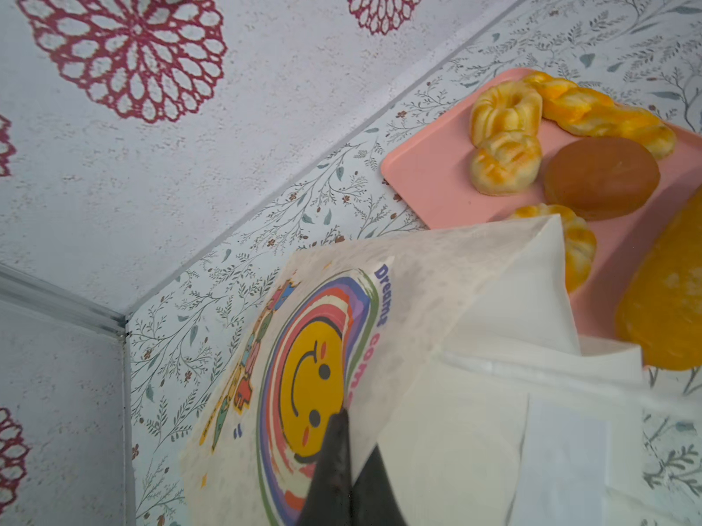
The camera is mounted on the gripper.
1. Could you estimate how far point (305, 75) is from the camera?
489mm
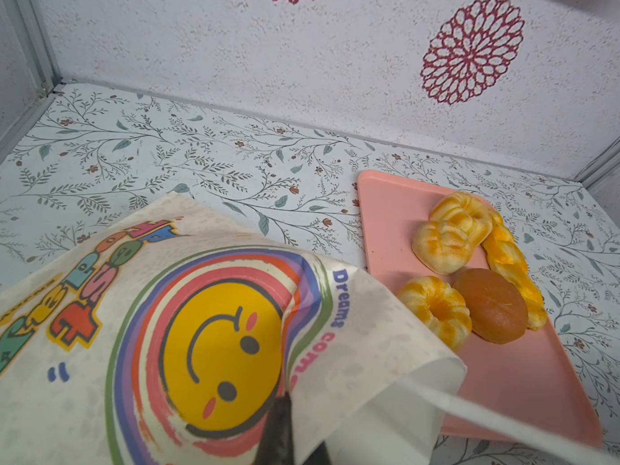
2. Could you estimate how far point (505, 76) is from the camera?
613mm
